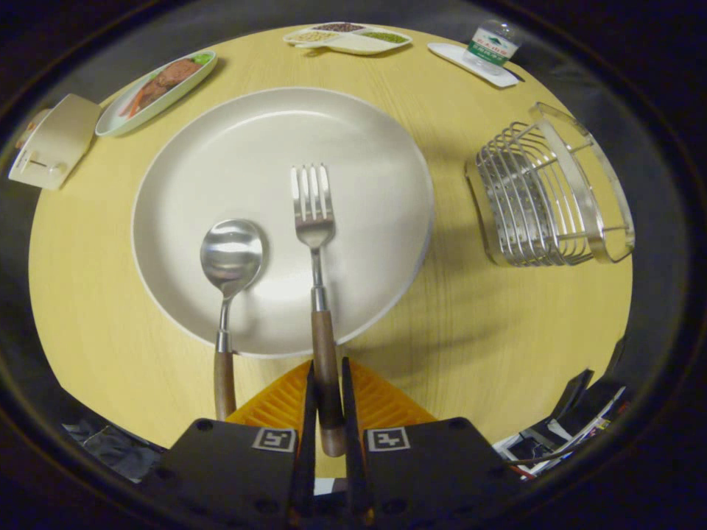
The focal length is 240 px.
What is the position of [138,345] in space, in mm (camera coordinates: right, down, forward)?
(-188, 79, 136)

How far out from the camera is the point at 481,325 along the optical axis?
15.3cm

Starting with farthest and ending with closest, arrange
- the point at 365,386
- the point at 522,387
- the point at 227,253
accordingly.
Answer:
the point at 522,387, the point at 227,253, the point at 365,386

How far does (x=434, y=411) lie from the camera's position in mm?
147

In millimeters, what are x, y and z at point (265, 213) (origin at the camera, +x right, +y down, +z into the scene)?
(-55, -38, 144)

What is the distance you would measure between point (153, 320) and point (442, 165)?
26.7 centimetres

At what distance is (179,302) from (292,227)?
93mm

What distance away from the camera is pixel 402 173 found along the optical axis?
0.138m

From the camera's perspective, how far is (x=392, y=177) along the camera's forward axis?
5.63 inches

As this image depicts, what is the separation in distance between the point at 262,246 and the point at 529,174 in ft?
0.540

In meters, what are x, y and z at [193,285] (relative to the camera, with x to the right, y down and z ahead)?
(-0.104, 0.015, 0.133)

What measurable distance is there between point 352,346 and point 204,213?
0.144 m

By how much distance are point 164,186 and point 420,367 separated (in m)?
0.239

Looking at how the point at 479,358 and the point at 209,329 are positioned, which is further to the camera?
the point at 479,358

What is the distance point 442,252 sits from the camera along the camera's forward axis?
156 mm

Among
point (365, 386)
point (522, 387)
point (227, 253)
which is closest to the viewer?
point (365, 386)

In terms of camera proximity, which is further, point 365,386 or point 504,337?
point 504,337

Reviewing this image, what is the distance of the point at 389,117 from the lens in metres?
0.127

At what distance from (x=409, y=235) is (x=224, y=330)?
4.67 inches

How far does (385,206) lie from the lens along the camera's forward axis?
0.144 meters

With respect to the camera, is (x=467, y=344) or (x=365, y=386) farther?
(x=467, y=344)

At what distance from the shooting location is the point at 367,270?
0.456 feet

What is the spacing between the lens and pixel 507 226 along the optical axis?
127 millimetres
